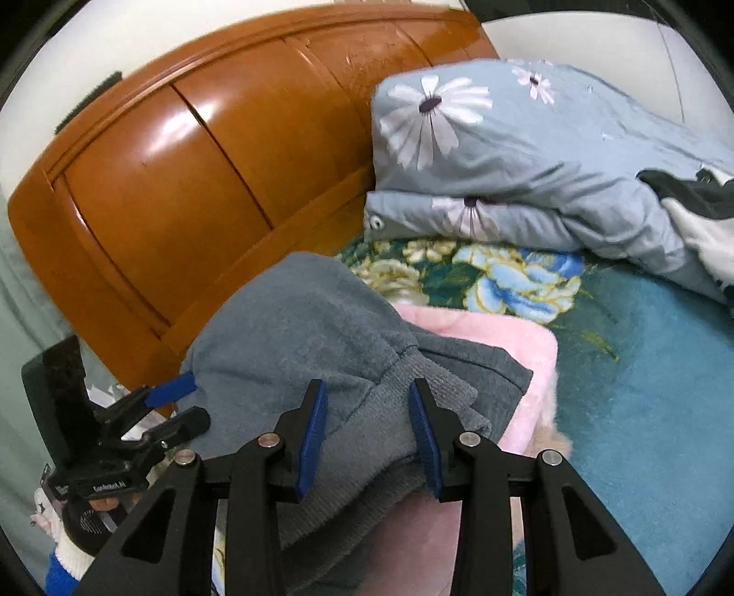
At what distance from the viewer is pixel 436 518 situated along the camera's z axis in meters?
0.10

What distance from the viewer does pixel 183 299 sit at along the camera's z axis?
416 mm

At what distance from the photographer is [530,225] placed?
33.4 centimetres

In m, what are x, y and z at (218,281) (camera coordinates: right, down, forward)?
(-0.259, -0.058, 0.444)

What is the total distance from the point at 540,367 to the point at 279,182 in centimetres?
48.6

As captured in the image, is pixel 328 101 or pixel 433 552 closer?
pixel 433 552

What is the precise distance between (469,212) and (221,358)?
15.18 inches

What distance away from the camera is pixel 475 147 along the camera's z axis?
344 millimetres

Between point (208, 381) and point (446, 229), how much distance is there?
1.290 ft

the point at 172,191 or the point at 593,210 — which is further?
the point at 172,191

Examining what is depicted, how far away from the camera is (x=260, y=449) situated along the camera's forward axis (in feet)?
0.23

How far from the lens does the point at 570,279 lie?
0.971 feet

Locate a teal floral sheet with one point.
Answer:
(642,367)

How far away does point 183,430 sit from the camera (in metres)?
0.14

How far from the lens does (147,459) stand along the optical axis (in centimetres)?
11.5

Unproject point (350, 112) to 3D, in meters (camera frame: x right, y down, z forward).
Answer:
(-0.032, -0.425, 0.481)

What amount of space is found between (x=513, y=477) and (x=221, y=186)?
0.51 m

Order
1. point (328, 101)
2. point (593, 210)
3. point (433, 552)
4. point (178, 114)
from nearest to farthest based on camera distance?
point (433, 552)
point (593, 210)
point (178, 114)
point (328, 101)

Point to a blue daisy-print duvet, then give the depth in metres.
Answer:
[505, 138], 0.321 metres
